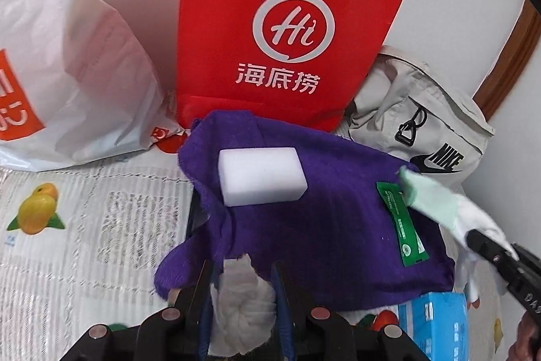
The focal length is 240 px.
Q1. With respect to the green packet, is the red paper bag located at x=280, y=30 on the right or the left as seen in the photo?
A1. Left

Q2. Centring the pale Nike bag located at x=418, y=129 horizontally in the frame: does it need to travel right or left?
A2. Left

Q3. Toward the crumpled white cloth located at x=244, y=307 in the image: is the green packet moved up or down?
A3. Down

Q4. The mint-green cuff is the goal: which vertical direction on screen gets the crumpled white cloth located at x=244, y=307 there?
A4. Up

